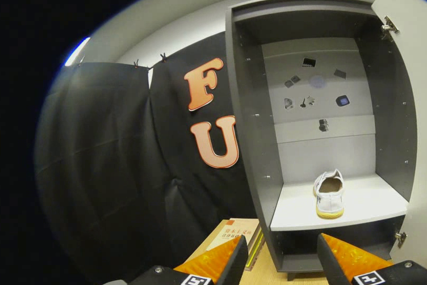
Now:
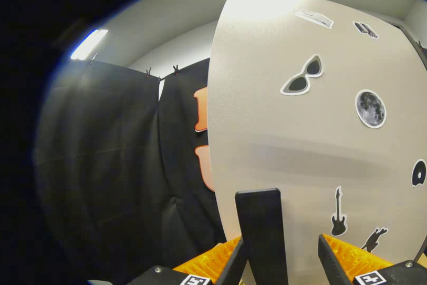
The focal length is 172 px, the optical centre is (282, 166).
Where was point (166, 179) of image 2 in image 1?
[165, 162]
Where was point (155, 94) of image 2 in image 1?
[145, 83]
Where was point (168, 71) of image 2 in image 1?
[156, 60]
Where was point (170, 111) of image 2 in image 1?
[162, 96]
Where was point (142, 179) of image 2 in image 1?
[141, 165]
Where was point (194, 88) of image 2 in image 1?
[184, 71]
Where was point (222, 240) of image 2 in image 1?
[227, 217]
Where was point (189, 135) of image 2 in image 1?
[183, 115]
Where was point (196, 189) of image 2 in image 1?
[196, 168]
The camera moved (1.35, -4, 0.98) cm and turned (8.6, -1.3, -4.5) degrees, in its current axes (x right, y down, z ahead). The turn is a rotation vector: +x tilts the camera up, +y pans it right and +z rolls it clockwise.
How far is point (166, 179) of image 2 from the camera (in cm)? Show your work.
In image 1: (165, 162)
Lens distortion: too large to triangulate
Estimated depth ≈ 84.3 cm
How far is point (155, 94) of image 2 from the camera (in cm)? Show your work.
In image 1: (145, 83)
Lens distortion: too large to triangulate
Estimated depth ≈ 84.7 cm
